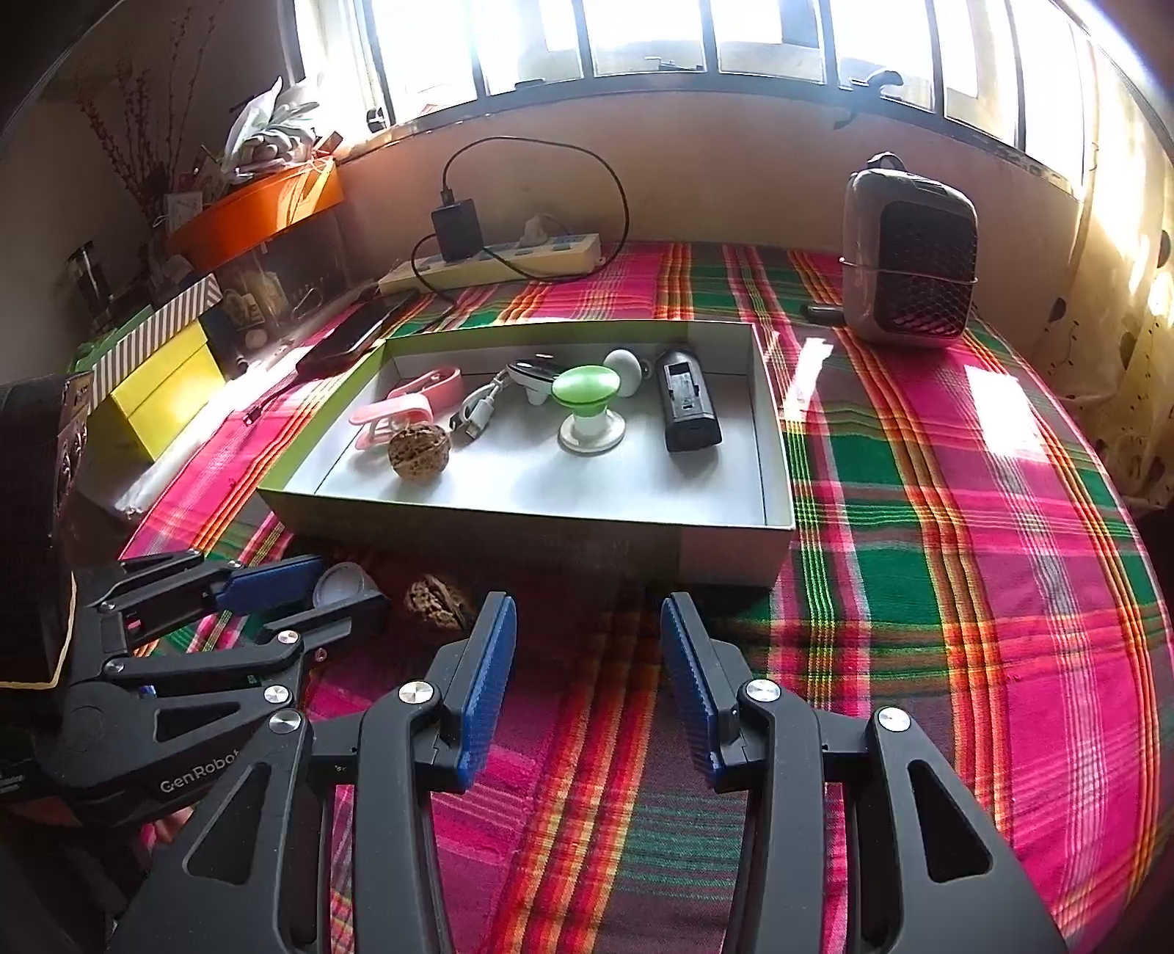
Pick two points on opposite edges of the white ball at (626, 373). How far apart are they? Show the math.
Physical size ≈ 2.5 cm
Endpoints: (615, 350), (635, 391)
Size in pixels = √((635 − 615)² + (391 − 350)²) = 46 px
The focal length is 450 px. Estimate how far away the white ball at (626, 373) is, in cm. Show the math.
Distance = focal length × physical size ÷ size in pixels = 450 × 2.5 ÷ 46 = 24.5 cm
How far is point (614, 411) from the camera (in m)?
0.241
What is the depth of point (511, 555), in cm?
17.1
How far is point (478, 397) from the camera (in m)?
0.244
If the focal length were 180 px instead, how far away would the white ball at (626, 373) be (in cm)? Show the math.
Distance = focal length × physical size ÷ size in pixels = 180 × 2.5 ÷ 46 = 9.8 cm
